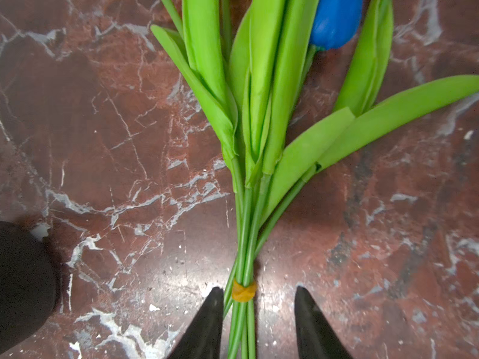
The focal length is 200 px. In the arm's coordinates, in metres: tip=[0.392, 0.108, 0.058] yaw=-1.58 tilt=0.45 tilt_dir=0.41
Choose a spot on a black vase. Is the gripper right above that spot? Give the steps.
Black vase: pixel (25, 271)
Spot straight below the gripper: (268, 252)
Offset right in the image ≈ -0.184 m
Offset up in the image ≈ -0.018 m
Image right, in the arm's axes = (cos(yaw), sin(yaw)) = (cos(-1.58), sin(-1.58)) = (-0.009, -1.000)
Image up, in the arm's axes = (-sin(yaw), cos(yaw)) = (1.000, -0.009)
Move = offset right × image right + offset up × image up = -0.184 × (-0.009, -1.000) + (-0.018) × (1.000, -0.009) = (-0.016, 0.184) m
Target = tip + move = (0.392, 0.108) + (-0.016, 0.184) = (0.376, 0.292) m
Length of the move = √((-0.016)² + 0.184²) = 0.185 m
Lined up (within 0.02 m)? 0.185 ≥ 0.02, so no
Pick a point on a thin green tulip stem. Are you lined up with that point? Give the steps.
Thin green tulip stem: pixel (175, 16)
Spot straight below the gripper: (268, 252)
Offset right in the image ≈ -0.063 m
Offset up in the image ≈ 0.153 m
Image right, in the arm's axes = (cos(yaw), sin(yaw)) = (cos(-1.58), sin(-1.58)) = (-0.009, -1.000)
Image up, in the arm's axes = (-sin(yaw), cos(yaw)) = (1.000, -0.009)
Move = offset right × image right + offset up × image up = -0.063 × (-0.009, -1.000) + 0.153 × (1.000, -0.009) = (0.154, 0.062) m
Target = tip + move = (0.392, 0.108) + (0.154, 0.062) = (0.546, 0.170) m
Length of the move = √(0.154² + 0.062²) = 0.166 m
Lined up (within 0.02 m)? 0.166 ≥ 0.02, so no
